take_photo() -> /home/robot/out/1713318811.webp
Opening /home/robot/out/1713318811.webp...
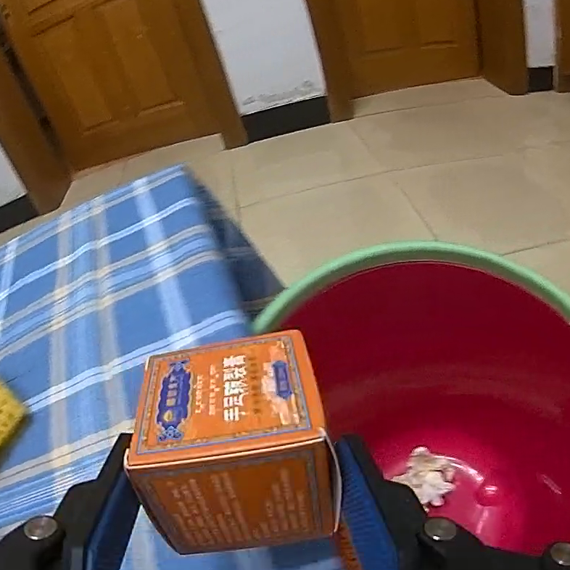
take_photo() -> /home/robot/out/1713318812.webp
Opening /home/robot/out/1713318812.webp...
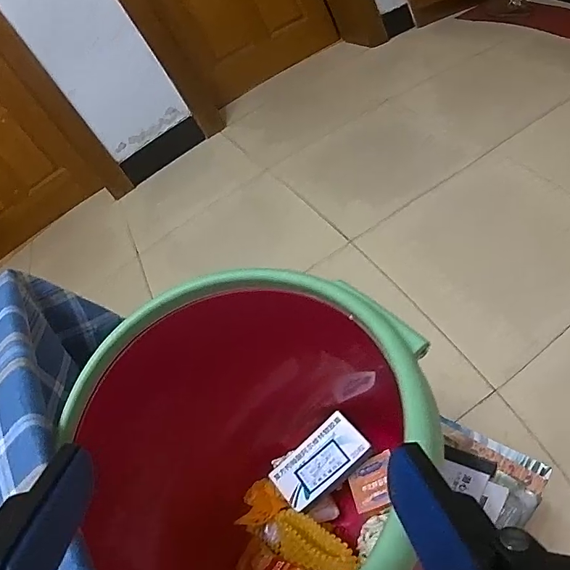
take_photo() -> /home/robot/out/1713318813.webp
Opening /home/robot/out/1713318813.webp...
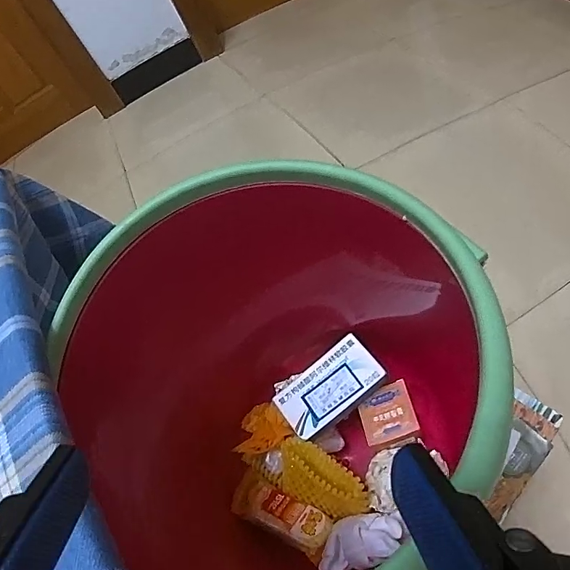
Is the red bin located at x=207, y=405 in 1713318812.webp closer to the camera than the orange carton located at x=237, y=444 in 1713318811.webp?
no
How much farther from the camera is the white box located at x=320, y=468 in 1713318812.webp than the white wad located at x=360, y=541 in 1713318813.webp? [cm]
6.8
